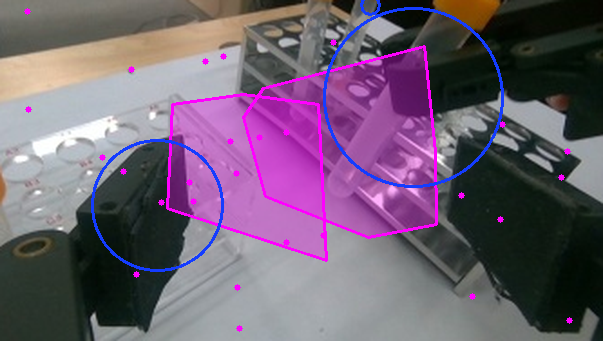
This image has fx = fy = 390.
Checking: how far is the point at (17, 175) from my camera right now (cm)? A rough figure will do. 16 centimetres or so.
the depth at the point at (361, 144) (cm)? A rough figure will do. 18 centimetres, roughly.
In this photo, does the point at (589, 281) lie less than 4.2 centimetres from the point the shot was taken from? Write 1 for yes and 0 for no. 0
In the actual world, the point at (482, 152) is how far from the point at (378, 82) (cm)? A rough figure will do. Looks like 21 centimetres.
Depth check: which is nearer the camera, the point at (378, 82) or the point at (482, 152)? I'd say the point at (482, 152).
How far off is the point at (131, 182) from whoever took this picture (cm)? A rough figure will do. Its depth is about 8 centimetres.
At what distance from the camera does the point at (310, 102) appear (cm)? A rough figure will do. Looks like 30 centimetres.
